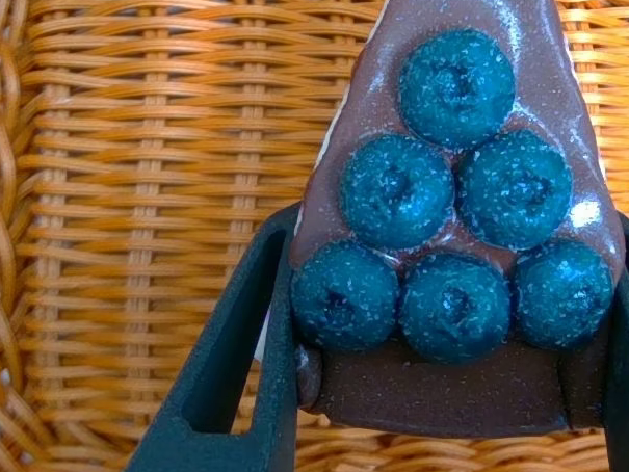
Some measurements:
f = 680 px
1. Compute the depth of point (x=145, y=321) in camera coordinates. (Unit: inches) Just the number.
6.9
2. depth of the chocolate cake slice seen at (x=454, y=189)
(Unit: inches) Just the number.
3.4
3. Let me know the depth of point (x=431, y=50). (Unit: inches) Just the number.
3.2
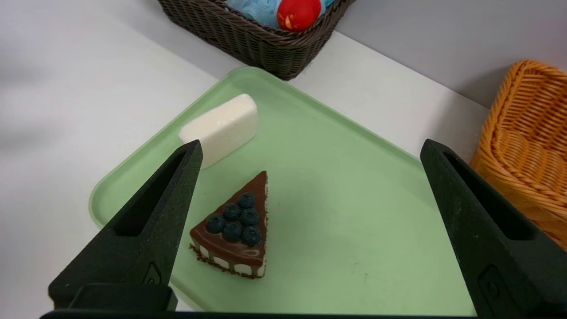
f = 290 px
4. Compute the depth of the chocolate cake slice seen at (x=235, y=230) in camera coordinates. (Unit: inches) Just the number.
9.4
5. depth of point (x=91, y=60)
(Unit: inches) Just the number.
15.5
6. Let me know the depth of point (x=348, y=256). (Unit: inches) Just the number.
11.4
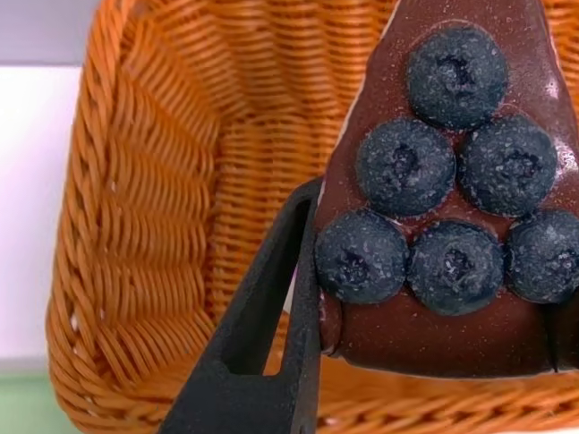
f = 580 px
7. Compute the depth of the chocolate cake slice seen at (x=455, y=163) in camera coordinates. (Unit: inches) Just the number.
3.4
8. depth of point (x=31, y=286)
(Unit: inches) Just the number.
12.2
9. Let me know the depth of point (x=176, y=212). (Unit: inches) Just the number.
11.2
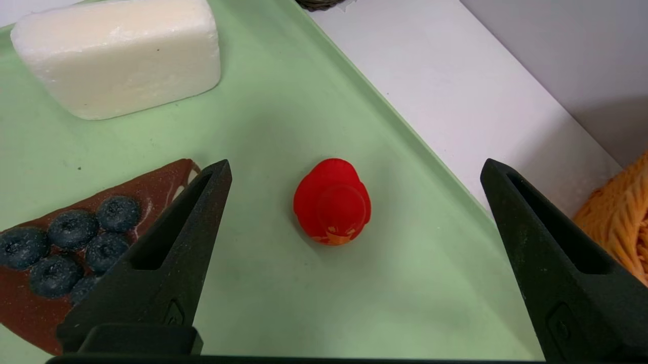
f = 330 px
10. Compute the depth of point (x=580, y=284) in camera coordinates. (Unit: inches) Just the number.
2.7
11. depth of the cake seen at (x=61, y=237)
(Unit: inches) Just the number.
4.9
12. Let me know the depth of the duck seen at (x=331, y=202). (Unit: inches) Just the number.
6.7
